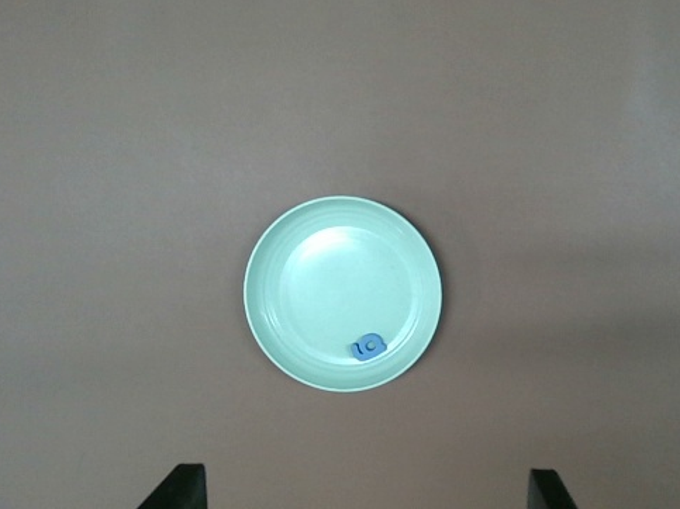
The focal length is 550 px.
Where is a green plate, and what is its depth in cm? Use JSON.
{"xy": [344, 287], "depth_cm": 56.8}
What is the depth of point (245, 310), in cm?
57.8
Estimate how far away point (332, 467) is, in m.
0.60
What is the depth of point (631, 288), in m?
0.57
